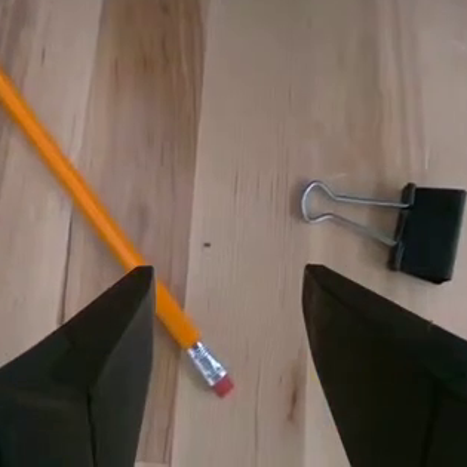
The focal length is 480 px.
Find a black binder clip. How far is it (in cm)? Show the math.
Pixel: (423, 245)
Opposite edges: (305, 218), (459, 237)
Size in the image = sqrt((459 - 305)**2 + (237 - 218)**2) = 155 px
True size ~ 5.2 cm
Depth = focal length * true size / size in the image = 480 * 5.2 / 155 = 16.1 cm
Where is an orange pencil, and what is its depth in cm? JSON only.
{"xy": [172, 316], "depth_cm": 16.3}
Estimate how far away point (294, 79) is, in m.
0.189
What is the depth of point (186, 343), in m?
0.162
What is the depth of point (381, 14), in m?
0.198
